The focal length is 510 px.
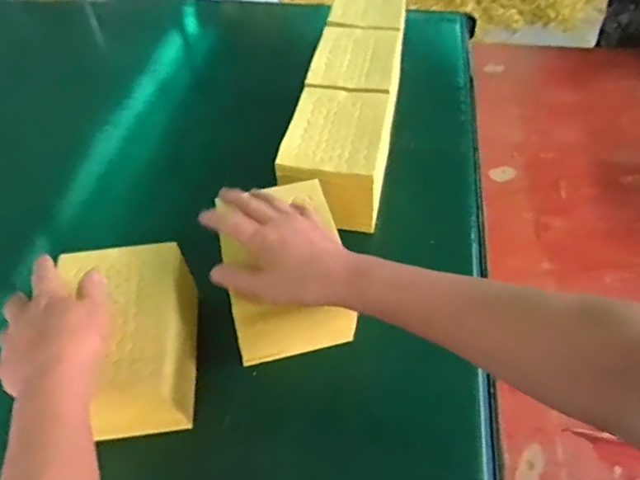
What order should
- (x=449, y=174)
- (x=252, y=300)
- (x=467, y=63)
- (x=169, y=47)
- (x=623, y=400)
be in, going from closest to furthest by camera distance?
1. (x=623, y=400)
2. (x=252, y=300)
3. (x=449, y=174)
4. (x=467, y=63)
5. (x=169, y=47)

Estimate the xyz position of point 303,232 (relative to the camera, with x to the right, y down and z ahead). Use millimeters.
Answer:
(-14, -6, 451)

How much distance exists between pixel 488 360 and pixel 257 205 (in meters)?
0.25

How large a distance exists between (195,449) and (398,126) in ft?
1.79

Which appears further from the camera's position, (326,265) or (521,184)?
(521,184)

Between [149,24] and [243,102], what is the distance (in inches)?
12.45

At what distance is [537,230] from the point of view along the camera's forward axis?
671 mm

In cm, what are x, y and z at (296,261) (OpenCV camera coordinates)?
(-2.0, 1.8, 42.7)

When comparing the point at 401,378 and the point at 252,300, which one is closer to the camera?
the point at 252,300

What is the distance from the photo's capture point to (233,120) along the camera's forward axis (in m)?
1.39

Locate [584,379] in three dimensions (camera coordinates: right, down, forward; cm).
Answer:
(17.6, 9.3, 33.9)

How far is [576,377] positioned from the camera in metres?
0.34

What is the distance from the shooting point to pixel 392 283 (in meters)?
0.39

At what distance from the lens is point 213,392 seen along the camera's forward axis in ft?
1.71

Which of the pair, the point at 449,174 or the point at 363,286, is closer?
the point at 363,286

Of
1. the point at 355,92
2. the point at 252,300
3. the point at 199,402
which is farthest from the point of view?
the point at 355,92

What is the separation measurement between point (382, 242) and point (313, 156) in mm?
154

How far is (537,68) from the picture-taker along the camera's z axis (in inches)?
36.14

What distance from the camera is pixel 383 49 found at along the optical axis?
2.489ft

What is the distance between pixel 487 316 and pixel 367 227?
311 mm

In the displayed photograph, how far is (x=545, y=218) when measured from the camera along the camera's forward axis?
26.82 inches

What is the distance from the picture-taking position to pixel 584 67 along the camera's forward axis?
0.93 metres

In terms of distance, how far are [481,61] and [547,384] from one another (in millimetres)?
718
